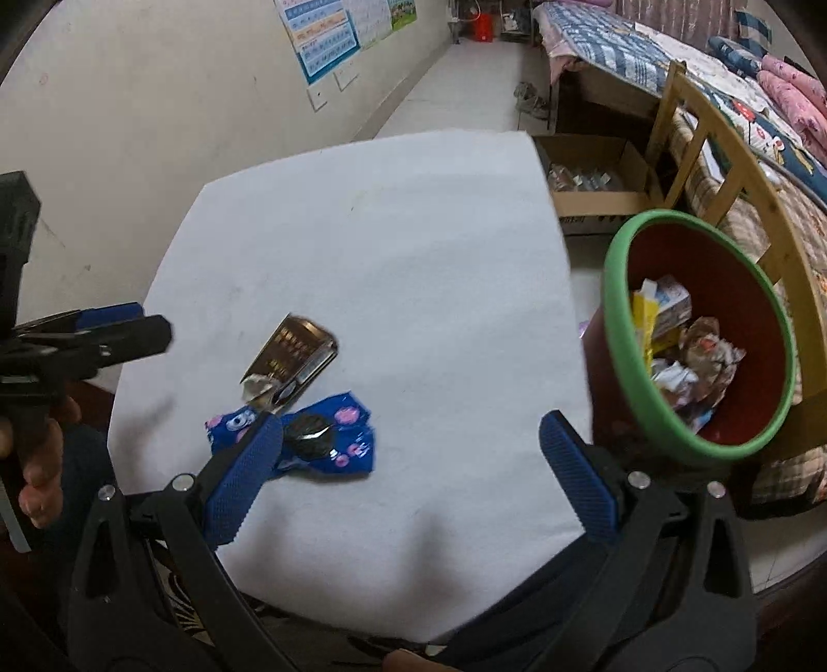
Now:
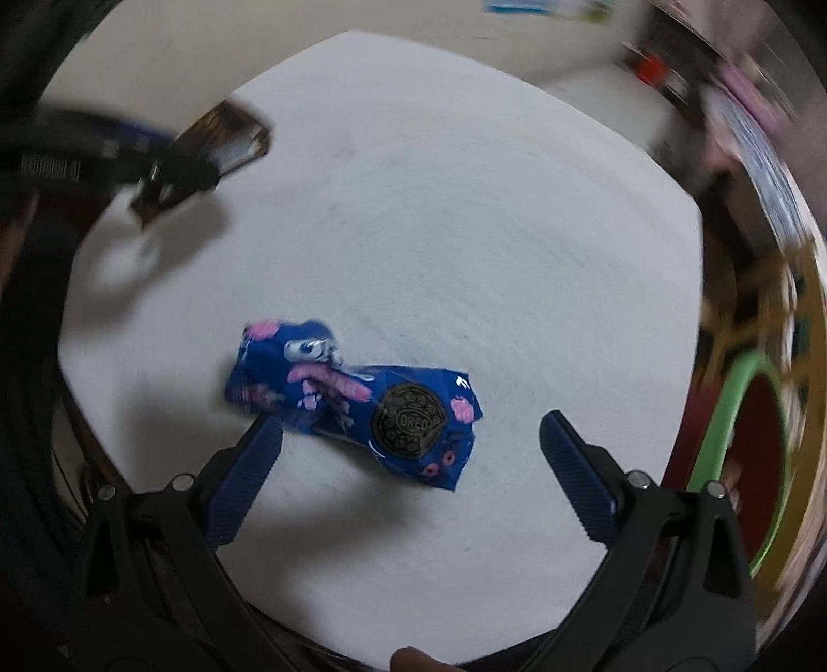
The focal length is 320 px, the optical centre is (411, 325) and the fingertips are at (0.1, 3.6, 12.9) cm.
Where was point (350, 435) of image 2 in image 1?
[284, 458]
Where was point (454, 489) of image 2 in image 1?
[372, 469]
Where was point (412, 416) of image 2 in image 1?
[308, 431]
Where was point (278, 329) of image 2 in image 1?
[222, 418]
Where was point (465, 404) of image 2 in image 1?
[349, 411]
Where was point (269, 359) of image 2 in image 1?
[223, 435]
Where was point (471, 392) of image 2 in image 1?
[353, 401]
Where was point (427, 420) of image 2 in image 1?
[318, 430]
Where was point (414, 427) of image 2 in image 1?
[310, 437]
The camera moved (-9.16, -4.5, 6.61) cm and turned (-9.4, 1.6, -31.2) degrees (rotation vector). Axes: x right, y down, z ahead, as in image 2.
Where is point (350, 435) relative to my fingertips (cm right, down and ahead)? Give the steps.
Match in image 1: (284, 458)
Lens distortion: large, but it has little effect on this depth
Corrected for the turn = (284, 458) rotated by (9.4, -1.6, 31.2) degrees = (242, 320)
Shift in y = 320 - 435 = -115 px
Pixels from centre = 320 - 325 = -5 px
Depth = (focal length * move down - pixels from centre * move ahead) / shift = (320 * (-4.5) - (-5) * 6.61) / (-115) = (-1440 - (-33.05)) / (-115) = -1406.95 / (-115) = 12.2 cm
Right of the camera ≈ -2.5 cm
Down from the camera ≈ 4.5 cm
From the fingertips = (right, down, depth) - fingertips = (-2.5, 4.5, 12.2) - (0.1, 3.6, 12.9) = (-2.6, 0.9, -0.7) cm
Between the fingers? maybe
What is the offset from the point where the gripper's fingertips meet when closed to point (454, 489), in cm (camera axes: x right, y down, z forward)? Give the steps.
Match in image 1: (372, 469)
Lens distortion: too large to triangulate
Estimated depth ≈ 13.8 cm
Right of the camera ≈ 2.0 cm
Down from the camera ≈ 7.9 cm
From the fingertips = (right, down, depth) - fingertips = (2.0, 7.9, 13.8) - (0.1, 3.6, 12.9) = (1.9, 4.3, 0.9) cm
Between the fingers? no
